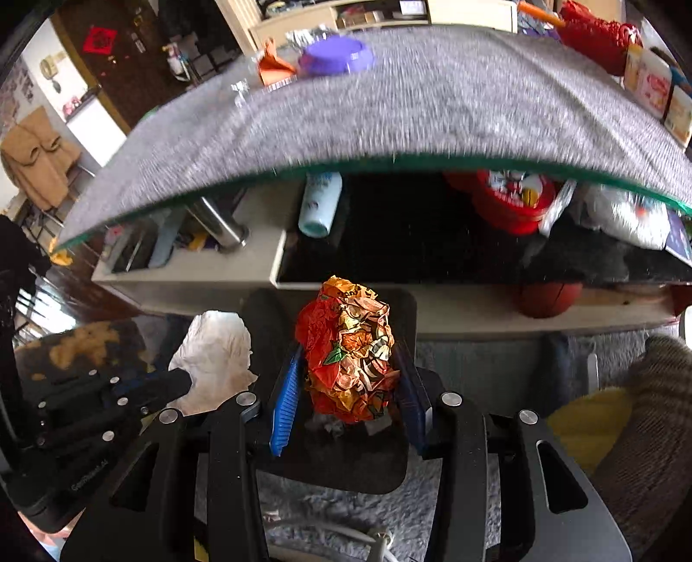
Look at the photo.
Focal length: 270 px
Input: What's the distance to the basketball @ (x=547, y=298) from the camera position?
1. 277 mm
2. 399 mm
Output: 1
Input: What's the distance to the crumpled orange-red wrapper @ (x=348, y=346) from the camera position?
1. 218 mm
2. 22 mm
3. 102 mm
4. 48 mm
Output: 3
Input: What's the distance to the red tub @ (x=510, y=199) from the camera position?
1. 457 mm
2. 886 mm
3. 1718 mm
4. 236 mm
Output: 4
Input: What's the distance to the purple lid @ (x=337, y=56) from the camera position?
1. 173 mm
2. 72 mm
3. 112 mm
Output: 1
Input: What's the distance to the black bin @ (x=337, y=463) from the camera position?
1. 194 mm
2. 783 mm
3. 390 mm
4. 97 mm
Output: 1
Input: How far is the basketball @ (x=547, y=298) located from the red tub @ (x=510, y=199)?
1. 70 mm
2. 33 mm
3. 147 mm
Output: 3
